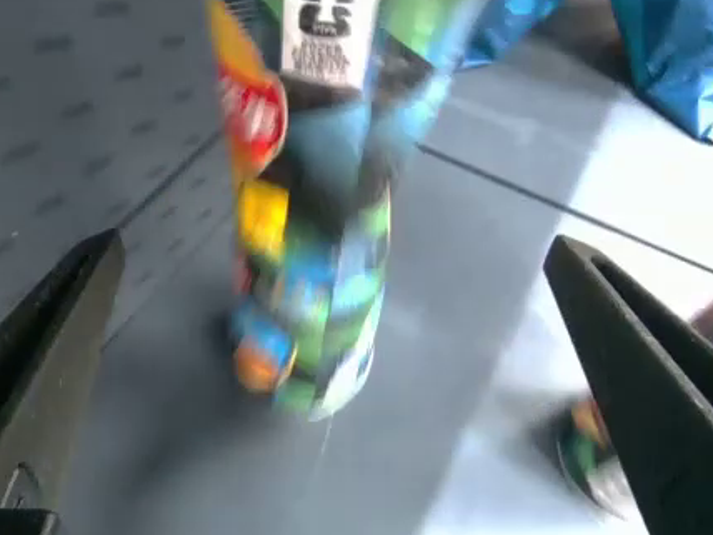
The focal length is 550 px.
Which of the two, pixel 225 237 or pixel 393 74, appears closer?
pixel 393 74

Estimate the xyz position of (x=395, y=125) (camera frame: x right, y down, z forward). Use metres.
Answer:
(0.008, -0.031, 0.123)

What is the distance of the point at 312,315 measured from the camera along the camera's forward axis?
0.174 m

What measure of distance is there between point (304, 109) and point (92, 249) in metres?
0.053

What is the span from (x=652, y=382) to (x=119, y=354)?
0.220 m

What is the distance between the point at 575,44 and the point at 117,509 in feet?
1.520

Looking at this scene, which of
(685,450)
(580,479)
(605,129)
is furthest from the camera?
(605,129)

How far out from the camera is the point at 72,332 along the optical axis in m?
0.090

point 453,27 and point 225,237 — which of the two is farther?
point 225,237

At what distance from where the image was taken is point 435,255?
0.309 metres

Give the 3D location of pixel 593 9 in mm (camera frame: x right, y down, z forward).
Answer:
(204, -224, 506)

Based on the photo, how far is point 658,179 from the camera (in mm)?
374

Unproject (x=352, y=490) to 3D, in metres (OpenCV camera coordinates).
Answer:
(-0.002, 0.093, 0.226)

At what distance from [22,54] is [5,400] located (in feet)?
0.384

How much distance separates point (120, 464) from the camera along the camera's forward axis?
217 millimetres

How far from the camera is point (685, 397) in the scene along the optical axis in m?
0.087

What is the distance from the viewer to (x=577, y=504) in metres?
0.238

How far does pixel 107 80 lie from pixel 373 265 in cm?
11.3

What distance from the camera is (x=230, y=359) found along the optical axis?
0.827 feet

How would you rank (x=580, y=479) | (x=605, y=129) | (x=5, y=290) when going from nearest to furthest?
(x=5, y=290) → (x=580, y=479) → (x=605, y=129)

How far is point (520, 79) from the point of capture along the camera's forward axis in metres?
0.425

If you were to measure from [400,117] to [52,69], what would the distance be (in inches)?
4.47
